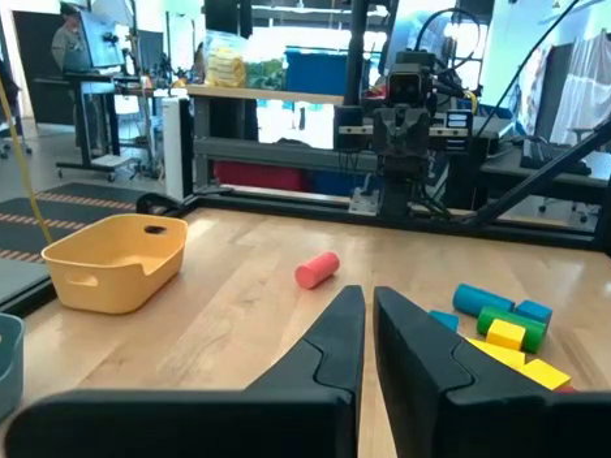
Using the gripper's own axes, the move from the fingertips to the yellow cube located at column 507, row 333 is 15.7 cm to the right, 16.1 cm down and 24.1 cm forward.
